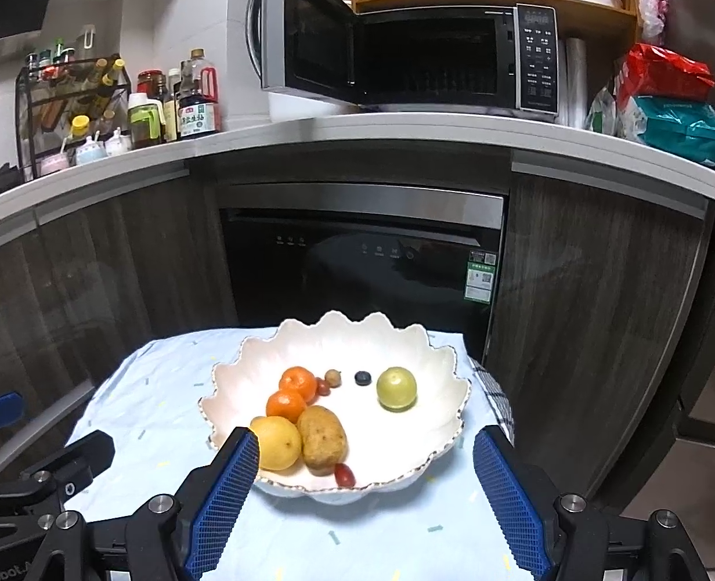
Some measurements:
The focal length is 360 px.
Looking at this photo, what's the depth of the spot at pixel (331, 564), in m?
Maybe 0.23 metres.
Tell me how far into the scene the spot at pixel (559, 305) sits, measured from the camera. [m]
The depth is 0.50 metres.
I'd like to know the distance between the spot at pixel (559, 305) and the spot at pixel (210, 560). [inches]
roughly 22 inches
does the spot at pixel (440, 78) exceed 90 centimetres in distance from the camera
No.
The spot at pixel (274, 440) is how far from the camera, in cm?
Maybe 30 centimetres.
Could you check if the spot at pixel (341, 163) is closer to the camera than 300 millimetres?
No.
